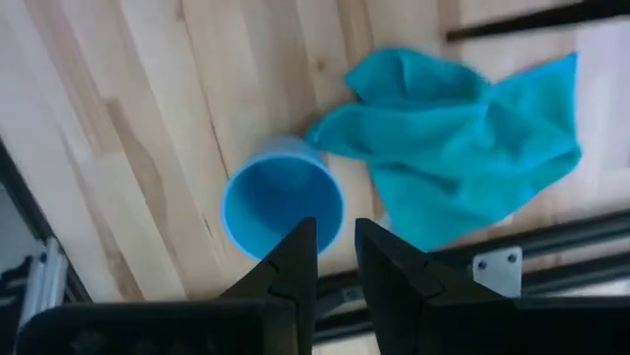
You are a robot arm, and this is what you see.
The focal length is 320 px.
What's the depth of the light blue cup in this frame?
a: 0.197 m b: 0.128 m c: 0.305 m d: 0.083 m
c
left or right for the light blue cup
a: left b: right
a
